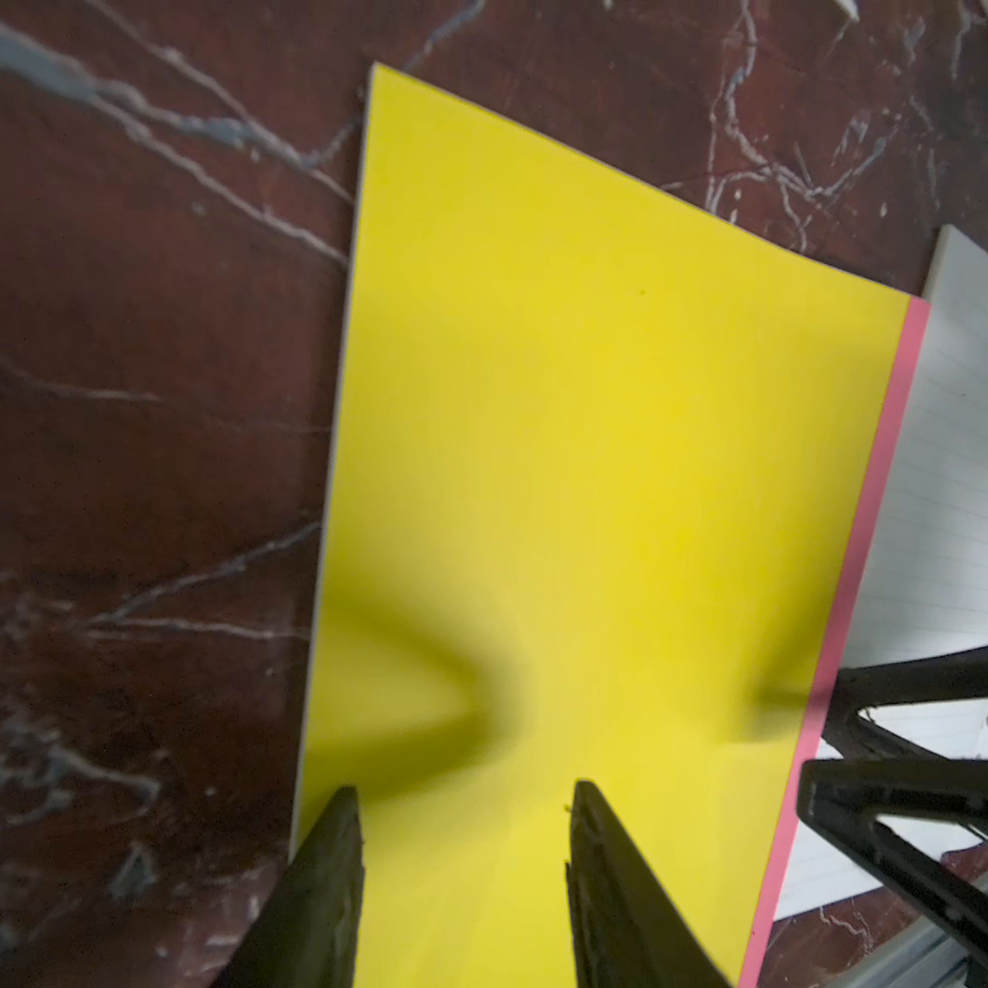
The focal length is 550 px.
Query: Across and up/down, how far is the yellow notebook cover at (622, 389) from where the TCP is pointing? [millimeters]
Result: 32 right; 55 up
Query: How far ahead of the fingertips, in the direction they point, is the yellow notebook cover at (622, 389)? [millimeters]
Result: 45
